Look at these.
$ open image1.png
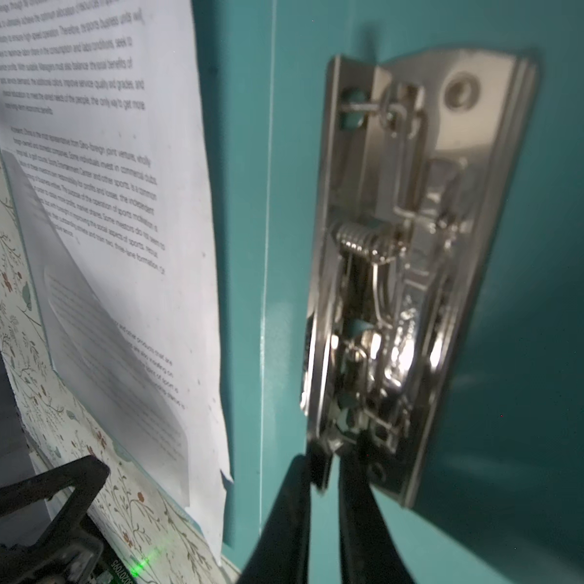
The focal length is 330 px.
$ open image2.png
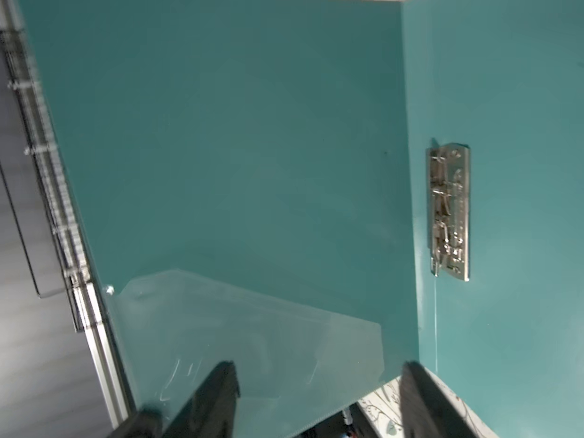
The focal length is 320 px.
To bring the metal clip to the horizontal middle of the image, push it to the left.
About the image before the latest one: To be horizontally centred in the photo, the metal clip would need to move left.
